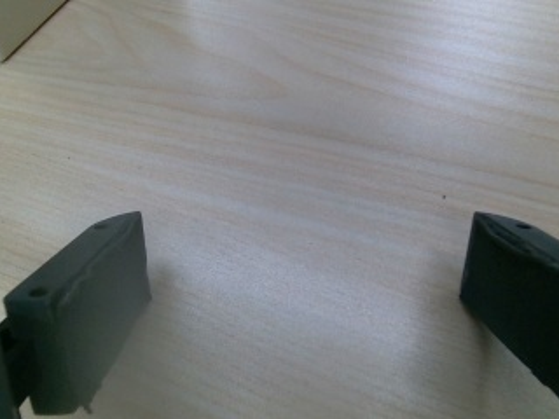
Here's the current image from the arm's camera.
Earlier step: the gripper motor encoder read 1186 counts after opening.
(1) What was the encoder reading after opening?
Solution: The encoder read 1186 counts.
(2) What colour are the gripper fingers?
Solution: The gripper fingers are dark grey, close to black.
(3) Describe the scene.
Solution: Two dark gripper fingers reach in from the left and right over a pale wood-grain surface. The space between them is empty. Part of a plain object shows in the top left corner.
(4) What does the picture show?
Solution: It shows an open gripper above a light wood-grain surface, with nothing between its fingers.
(5) What's the range from the camera to the spot at [56, 227] (meters)? Round it. Tell me briefly.
Solution: The depth of the spot at [56, 227] is 0.11 m.
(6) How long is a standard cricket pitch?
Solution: 22 yards, about 20 metres
(7) Find the distance between the table @ [296, 175] and the camera. [meters] Round it. Tell me briefly.
Solution: From the lens, the table @ [296, 175] is about 0.12 m away.
(8) So how far away from us is the spot at [376, 222] in this picture (meters)? Round it. Tell me briefly.
Solution: The spot at [376, 222] is at a depth of 0.11 m.
